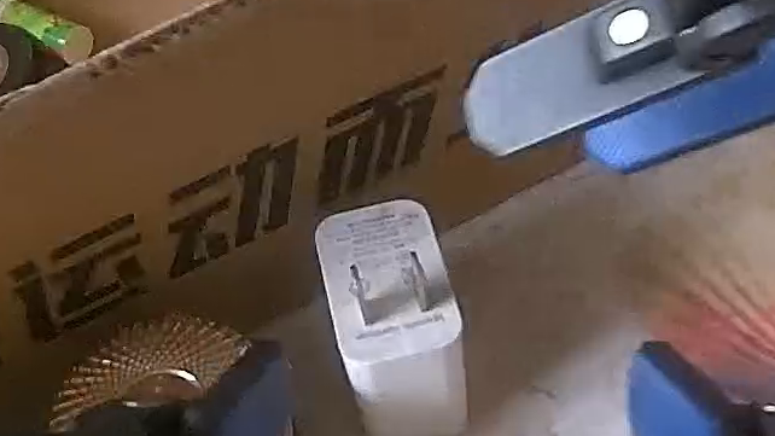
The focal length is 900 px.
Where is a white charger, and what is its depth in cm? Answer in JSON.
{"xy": [394, 329], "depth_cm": 20.1}
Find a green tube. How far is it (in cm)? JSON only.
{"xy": [35, 27], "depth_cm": 33.7}
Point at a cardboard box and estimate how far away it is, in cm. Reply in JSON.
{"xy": [162, 172], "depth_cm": 19.4}
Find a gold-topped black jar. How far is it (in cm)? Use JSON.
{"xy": [124, 366], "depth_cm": 19.8}
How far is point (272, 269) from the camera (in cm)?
24.1
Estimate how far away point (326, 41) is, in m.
0.196
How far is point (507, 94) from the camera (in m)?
0.162
